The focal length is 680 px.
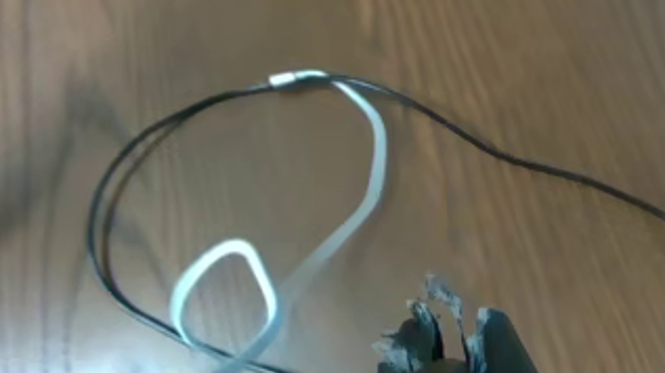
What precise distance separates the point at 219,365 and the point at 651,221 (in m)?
0.305

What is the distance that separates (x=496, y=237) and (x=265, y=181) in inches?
6.57

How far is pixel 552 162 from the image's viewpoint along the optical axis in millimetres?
475

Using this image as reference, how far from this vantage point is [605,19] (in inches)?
20.03

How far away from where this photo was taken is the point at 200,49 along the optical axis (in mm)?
539

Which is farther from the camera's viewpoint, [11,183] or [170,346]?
[11,183]

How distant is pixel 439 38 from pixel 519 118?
0.090 meters

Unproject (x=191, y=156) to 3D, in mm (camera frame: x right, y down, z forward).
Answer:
(-98, -23, 510)

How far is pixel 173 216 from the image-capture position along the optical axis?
0.496m

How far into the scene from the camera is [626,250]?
1.469 ft

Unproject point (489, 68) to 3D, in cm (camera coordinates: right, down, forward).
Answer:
(12.0, -9.1, 50.6)

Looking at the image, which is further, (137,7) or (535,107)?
(137,7)

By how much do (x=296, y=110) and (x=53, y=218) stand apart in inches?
7.14

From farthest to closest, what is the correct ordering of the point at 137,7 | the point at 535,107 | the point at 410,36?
the point at 137,7 → the point at 410,36 → the point at 535,107

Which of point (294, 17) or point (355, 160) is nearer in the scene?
point (355, 160)

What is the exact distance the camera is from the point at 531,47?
508 millimetres

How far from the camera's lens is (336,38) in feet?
1.735

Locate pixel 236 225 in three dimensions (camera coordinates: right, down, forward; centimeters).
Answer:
(-6.4, 2.6, 48.8)

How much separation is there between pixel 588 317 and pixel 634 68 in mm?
196

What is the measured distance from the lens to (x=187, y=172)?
19.90 inches

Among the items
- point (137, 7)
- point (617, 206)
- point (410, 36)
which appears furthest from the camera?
point (137, 7)

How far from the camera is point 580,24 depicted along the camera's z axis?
0.510 metres

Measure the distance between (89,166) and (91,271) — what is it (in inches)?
3.01
